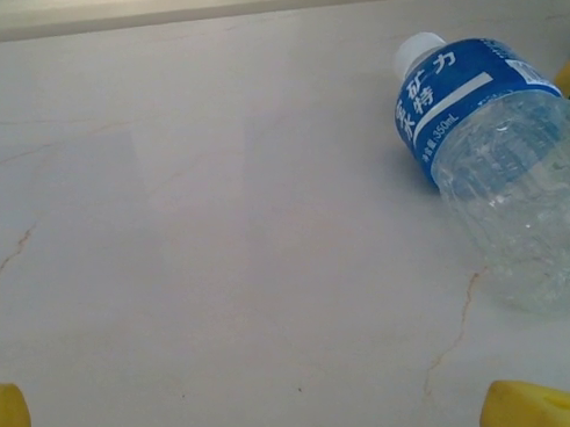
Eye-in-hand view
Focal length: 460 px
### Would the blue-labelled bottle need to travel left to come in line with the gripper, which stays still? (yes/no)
Yes.

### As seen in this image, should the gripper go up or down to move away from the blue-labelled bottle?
Down.

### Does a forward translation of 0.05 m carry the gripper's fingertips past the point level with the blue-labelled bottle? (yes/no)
No.

